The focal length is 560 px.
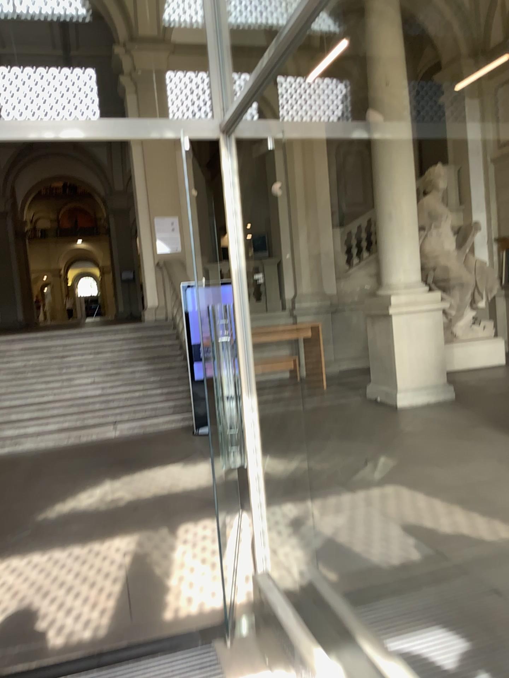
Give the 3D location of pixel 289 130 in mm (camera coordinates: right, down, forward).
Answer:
(158, -894, 2494)

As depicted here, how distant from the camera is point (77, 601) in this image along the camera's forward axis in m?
3.01

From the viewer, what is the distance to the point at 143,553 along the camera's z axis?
3.54 metres

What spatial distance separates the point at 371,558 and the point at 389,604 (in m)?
0.50

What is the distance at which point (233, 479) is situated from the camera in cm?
498

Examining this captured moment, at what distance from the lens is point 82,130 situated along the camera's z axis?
8.02ft

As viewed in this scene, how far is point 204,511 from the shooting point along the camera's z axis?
422 cm

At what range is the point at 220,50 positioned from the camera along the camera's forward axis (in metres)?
2.56

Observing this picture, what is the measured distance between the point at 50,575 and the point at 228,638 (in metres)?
1.28

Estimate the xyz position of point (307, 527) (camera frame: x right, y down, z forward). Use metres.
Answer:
(0.36, 1.31, 3.78)

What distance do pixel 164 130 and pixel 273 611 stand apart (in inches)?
80.4

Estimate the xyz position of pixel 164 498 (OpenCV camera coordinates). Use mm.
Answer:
(-718, 1344, 4547)

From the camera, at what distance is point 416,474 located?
4.57 metres

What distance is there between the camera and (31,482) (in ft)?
16.3

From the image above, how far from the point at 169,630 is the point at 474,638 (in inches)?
54.4

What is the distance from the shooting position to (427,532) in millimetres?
3518
